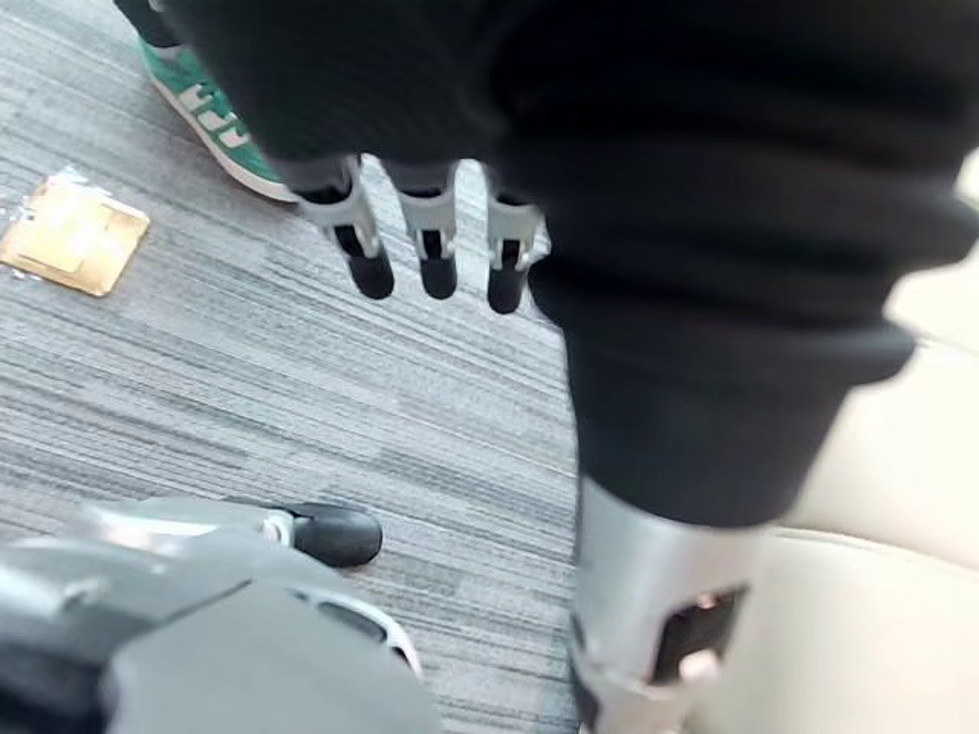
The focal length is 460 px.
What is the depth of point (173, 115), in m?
0.539
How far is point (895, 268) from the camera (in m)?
0.064
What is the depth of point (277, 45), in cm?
6.1
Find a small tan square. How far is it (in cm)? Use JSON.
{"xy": [68, 230], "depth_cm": 48.5}
